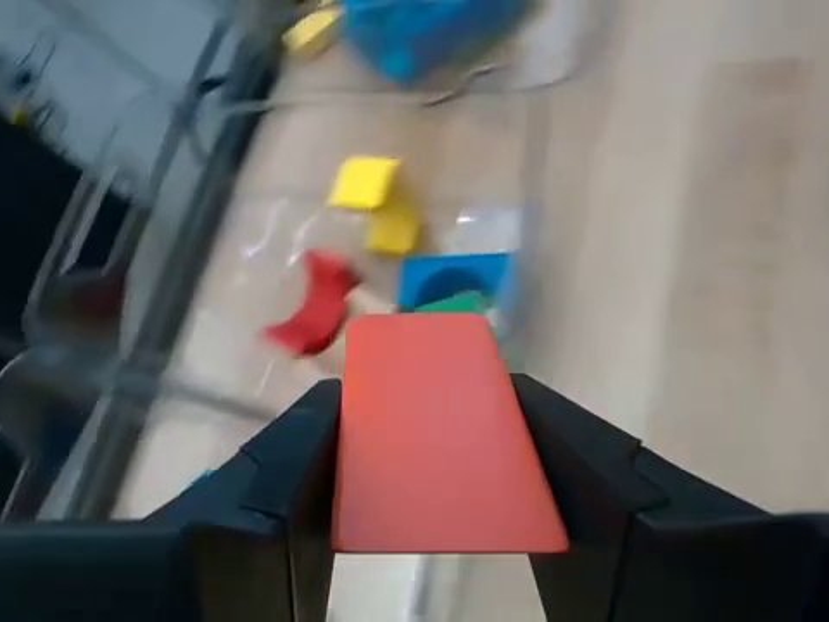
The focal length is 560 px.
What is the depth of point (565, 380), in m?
0.287
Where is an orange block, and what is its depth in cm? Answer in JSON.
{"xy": [441, 482], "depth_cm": 8.0}
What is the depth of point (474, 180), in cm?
34.9
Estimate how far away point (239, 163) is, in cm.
43.3
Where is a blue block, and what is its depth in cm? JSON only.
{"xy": [437, 275], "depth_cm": 29.7}
